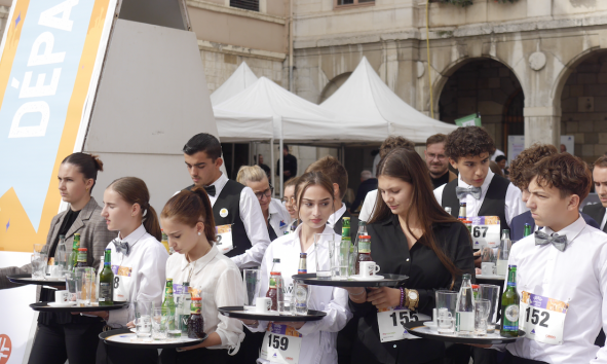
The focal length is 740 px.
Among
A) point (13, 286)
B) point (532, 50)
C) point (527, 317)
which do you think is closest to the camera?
point (527, 317)

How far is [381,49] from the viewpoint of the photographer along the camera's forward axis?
63.1ft

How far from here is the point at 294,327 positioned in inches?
141

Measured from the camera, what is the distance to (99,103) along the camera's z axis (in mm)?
5712

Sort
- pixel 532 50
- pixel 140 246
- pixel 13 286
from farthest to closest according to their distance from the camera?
pixel 532 50 → pixel 13 286 → pixel 140 246

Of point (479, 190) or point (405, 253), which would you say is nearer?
point (405, 253)

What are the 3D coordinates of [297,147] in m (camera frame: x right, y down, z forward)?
(-0.17, -0.93, 20.13)

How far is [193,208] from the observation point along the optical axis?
3.84 meters

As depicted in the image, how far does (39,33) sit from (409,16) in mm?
13871

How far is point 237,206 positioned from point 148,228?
763 mm

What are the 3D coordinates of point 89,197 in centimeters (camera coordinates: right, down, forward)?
(-140, 10, 487)

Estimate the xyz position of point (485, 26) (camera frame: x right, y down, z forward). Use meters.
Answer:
(4.45, -3.81, 18.20)

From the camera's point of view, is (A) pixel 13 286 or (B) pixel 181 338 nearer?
(B) pixel 181 338

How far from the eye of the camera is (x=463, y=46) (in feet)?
61.4

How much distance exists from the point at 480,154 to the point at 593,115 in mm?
16537

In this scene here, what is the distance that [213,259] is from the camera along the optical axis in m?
3.83

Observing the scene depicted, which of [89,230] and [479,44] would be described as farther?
[479,44]

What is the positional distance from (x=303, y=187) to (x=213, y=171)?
129cm

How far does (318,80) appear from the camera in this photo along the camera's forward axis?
20.3 m

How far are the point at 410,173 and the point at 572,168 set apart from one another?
721 millimetres

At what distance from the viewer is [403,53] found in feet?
62.3

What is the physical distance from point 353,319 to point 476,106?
18746 millimetres

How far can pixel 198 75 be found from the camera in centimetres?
646
